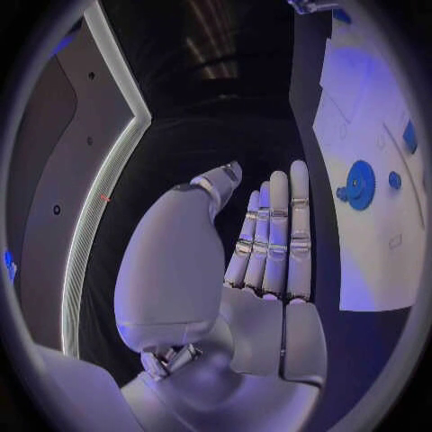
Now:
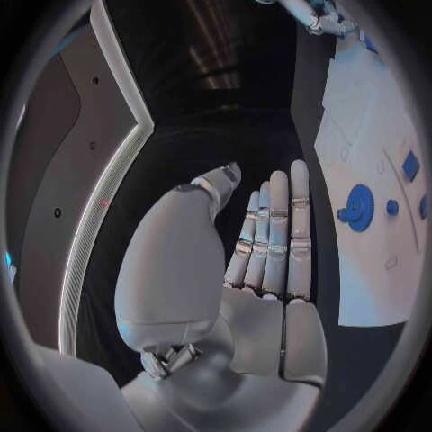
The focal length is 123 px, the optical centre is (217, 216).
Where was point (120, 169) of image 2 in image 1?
[118, 163]
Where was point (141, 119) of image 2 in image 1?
[138, 111]
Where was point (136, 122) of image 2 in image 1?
[133, 115]
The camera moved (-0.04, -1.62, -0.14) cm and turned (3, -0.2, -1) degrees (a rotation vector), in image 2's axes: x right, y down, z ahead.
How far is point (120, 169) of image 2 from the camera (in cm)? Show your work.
Match in image 1: (118, 163)
Lens distortion: too large to triangulate
Depth by eye ≈ 107.4 cm
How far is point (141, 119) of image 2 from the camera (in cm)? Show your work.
Match in image 1: (138, 111)
Lens distortion: too large to triangulate
Depth by eye ≈ 120.4 cm
